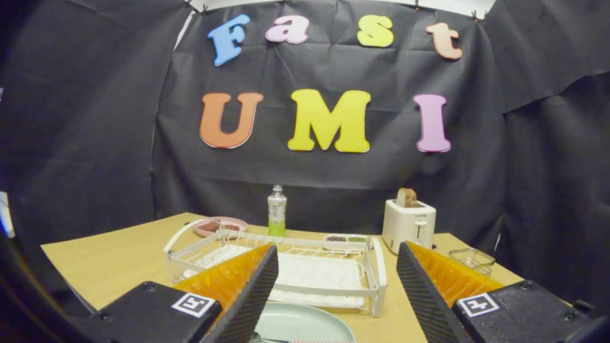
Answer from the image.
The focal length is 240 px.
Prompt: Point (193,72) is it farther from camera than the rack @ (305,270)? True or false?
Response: true

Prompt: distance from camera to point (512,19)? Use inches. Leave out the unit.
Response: 21.2

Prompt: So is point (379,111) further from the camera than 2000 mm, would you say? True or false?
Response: false

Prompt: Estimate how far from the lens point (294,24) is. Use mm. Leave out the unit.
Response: 1012

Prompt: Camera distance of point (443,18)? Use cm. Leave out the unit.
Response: 92.3

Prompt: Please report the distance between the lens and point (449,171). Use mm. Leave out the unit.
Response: 924

